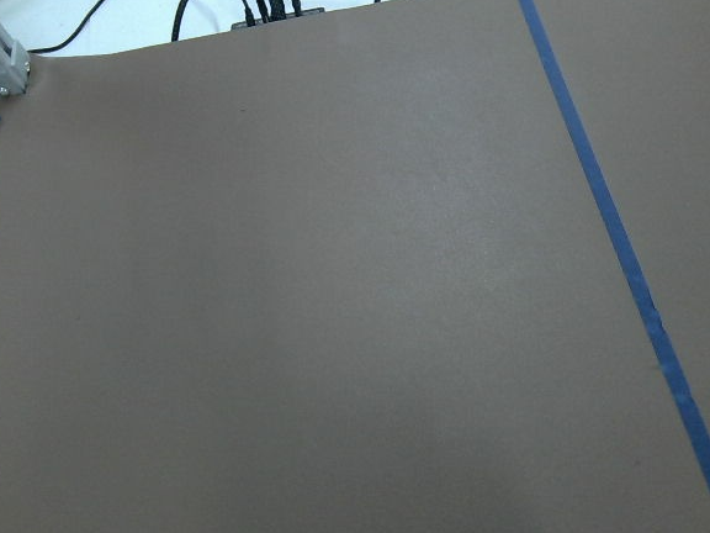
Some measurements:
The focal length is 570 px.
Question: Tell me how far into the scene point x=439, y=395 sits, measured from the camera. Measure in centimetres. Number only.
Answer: 30.4

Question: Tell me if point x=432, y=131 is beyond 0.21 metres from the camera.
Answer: yes

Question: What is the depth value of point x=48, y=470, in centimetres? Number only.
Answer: 30.6

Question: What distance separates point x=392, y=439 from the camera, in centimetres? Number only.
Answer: 29.7

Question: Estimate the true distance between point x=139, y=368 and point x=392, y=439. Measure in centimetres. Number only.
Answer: 14.9

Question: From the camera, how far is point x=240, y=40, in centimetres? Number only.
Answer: 43.1

